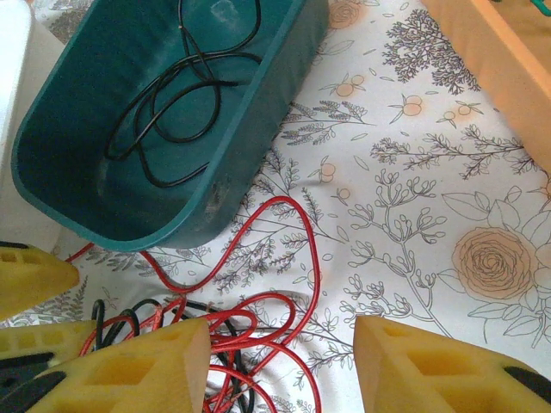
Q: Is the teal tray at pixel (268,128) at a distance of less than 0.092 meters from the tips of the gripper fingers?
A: no
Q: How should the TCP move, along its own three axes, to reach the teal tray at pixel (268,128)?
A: left: 0.006 meters, up: 0.025 meters and forward: 0.149 meters
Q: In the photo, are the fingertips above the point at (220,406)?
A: yes
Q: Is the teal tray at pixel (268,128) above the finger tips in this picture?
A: yes
